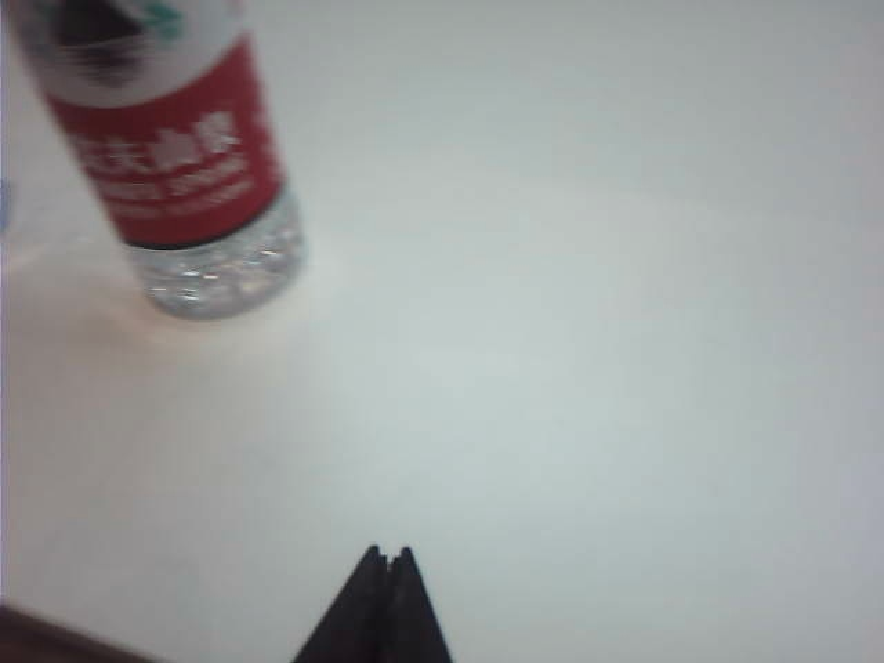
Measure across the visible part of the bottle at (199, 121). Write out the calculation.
Actual size ≈ 5.7 cm
Edge pixels: (85, 173), (262, 94)
Size in pixels = sqrt((262 - 85)^2 + (173 - 94)^2) = 194 px
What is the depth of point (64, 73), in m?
0.158
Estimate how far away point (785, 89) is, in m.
0.324
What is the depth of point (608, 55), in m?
0.358
